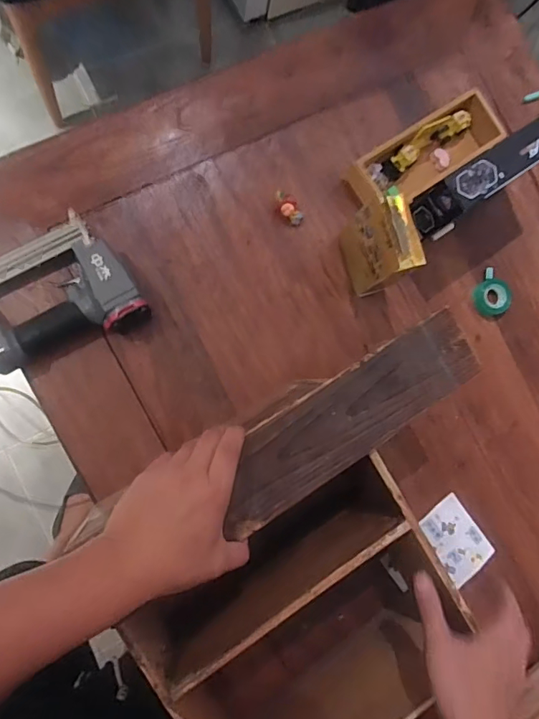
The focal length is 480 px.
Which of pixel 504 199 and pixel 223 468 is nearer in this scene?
pixel 223 468

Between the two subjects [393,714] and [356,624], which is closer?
[393,714]

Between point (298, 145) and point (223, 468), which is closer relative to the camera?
point (223, 468)

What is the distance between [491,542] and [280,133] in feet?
2.198

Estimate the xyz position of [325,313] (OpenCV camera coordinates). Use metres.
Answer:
(0.079, -0.064, 0.673)

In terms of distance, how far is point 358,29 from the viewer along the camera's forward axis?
706 millimetres

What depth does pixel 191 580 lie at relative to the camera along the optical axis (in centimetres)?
40.0

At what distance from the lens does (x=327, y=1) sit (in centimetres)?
147.4

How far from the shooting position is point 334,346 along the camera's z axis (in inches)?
26.33

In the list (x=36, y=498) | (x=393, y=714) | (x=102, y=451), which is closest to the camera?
(x=393, y=714)

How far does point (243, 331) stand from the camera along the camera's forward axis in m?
0.653

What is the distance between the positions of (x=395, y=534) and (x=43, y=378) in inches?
17.65

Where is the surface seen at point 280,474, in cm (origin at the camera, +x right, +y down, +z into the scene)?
(1.1, 11.1, 46.2)

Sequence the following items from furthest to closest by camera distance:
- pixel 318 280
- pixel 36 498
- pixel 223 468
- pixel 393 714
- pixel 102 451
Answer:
pixel 36 498 → pixel 318 280 → pixel 102 451 → pixel 393 714 → pixel 223 468

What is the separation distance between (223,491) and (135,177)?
1.473ft

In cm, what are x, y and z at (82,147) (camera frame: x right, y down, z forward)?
(-24.8, -28.1, 63.8)

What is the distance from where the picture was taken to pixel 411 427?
68.8cm

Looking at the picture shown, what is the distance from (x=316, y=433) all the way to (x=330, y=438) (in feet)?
0.051

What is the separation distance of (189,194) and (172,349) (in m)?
0.214

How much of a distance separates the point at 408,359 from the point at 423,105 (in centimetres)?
45.0

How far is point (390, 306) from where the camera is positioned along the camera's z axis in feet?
2.293

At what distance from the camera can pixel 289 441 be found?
46.5 cm

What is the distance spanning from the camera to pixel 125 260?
0.635m
